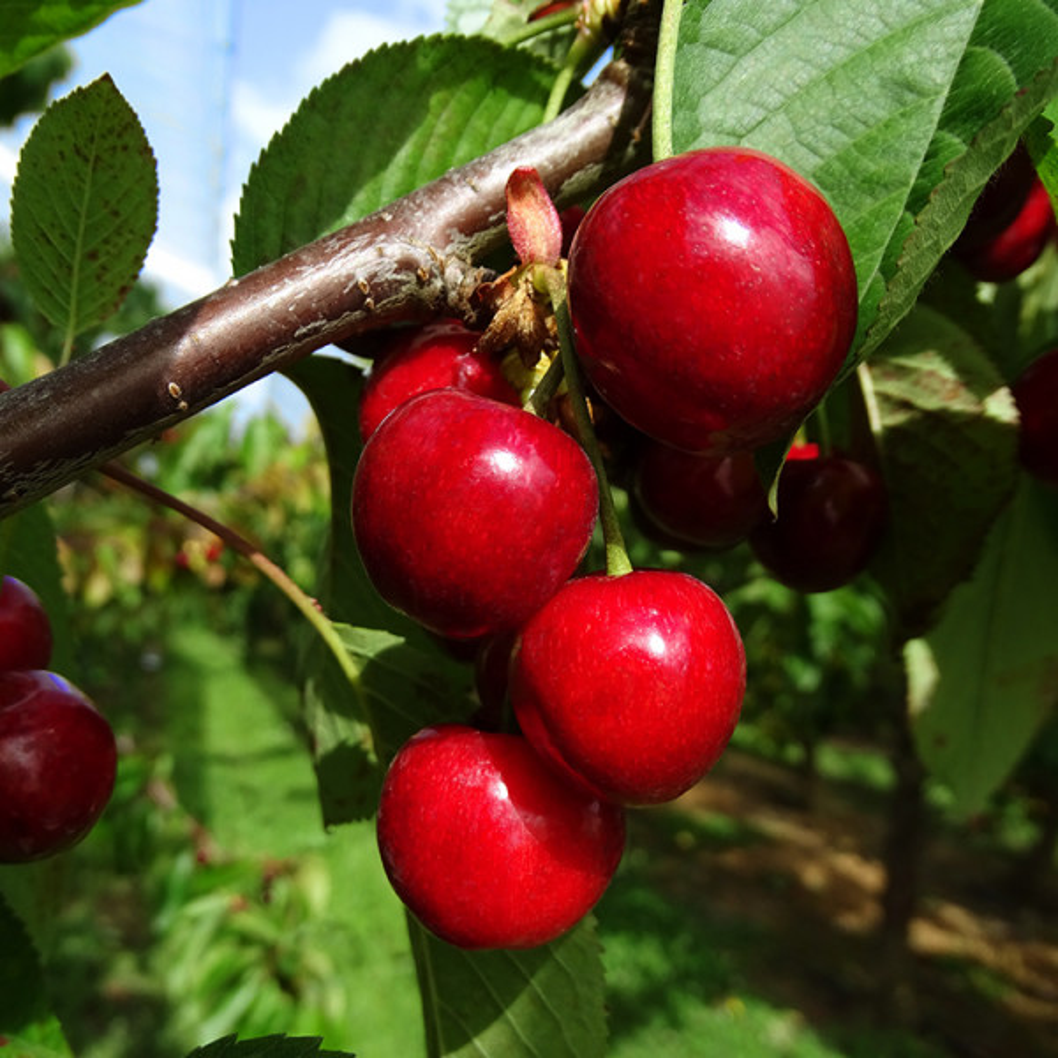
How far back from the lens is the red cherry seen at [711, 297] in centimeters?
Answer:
About 12.9 cm
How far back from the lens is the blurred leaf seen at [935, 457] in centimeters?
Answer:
About 19.1 cm
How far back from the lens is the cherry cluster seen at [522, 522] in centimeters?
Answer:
About 13.9 cm
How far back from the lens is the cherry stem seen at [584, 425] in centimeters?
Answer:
About 14.7 cm
